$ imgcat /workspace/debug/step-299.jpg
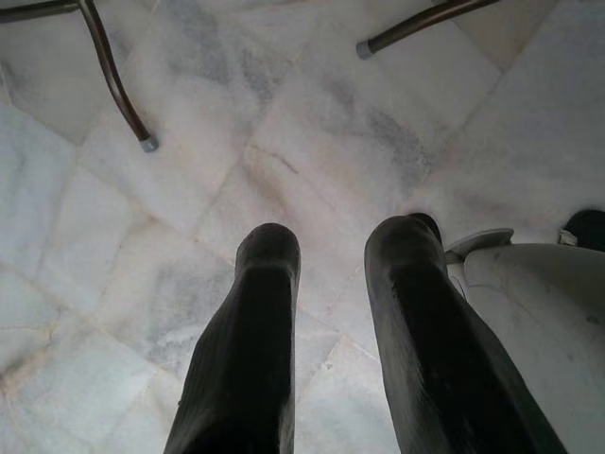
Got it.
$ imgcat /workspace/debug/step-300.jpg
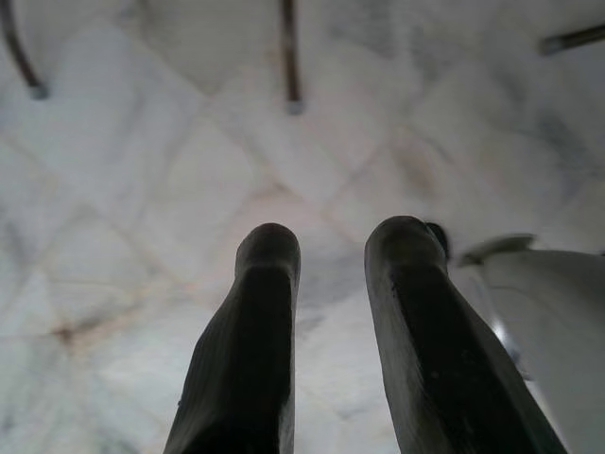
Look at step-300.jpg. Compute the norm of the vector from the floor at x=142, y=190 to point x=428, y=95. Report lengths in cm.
48.3
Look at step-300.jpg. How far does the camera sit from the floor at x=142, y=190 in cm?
63.7
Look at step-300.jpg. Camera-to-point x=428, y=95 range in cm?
59.8
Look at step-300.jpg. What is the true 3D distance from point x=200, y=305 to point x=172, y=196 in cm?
18.8
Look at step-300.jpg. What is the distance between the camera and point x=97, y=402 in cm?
66.9
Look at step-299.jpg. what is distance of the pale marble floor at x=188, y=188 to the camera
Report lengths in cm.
65.4
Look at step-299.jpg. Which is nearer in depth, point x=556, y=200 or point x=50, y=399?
point x=556, y=200
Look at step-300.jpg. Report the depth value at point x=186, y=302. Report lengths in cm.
64.6
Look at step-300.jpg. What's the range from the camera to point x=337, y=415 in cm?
63.6
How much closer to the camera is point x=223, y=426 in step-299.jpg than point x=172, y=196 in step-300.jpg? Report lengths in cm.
57.2
